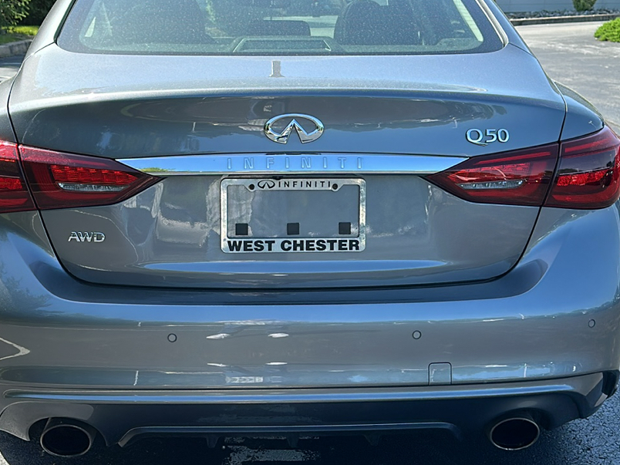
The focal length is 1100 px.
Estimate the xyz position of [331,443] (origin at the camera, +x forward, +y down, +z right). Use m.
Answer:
(3.67, 0.71, 0.07)

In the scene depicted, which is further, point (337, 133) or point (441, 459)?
point (441, 459)

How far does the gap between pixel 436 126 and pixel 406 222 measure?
0.25m

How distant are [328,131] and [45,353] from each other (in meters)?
0.89

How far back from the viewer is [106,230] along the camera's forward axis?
2726mm

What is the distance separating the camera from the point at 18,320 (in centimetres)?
273

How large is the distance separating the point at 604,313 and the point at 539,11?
43.7 m

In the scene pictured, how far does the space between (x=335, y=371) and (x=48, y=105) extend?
99cm

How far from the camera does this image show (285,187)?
269cm

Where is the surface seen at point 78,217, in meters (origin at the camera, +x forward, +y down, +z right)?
(2.73, -0.04, -0.58)

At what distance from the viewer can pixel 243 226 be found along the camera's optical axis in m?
2.70

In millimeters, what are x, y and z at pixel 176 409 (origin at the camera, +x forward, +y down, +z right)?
(2721, 440, -330)

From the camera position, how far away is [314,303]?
8.85 feet

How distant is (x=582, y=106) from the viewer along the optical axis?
3003 millimetres

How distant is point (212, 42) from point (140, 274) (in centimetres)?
90

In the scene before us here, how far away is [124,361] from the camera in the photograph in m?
2.69

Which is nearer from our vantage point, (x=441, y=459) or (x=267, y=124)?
(x=267, y=124)

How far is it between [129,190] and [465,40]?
129 centimetres

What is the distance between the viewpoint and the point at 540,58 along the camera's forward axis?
20256 millimetres

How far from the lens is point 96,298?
272 centimetres

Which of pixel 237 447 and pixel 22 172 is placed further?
pixel 237 447
